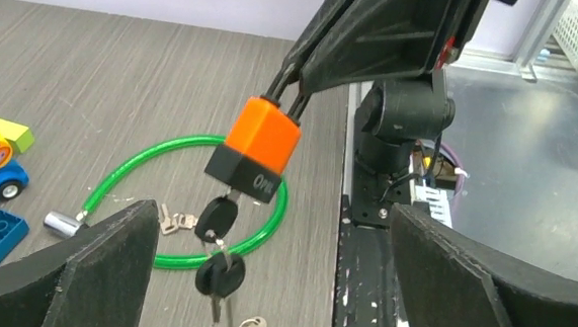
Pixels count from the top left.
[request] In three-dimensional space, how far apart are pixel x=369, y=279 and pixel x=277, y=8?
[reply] 49.4 cm
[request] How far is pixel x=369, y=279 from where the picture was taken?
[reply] 45.5 cm
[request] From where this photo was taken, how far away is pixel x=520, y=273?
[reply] 8.5 cm
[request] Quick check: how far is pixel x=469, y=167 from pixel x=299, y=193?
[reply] 23.3 cm
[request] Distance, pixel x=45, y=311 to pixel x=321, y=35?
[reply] 17.4 cm
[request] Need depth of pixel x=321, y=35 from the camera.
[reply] 21.4 cm
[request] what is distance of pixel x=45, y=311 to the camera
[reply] 7.8 cm
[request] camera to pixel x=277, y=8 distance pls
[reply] 74.5 cm
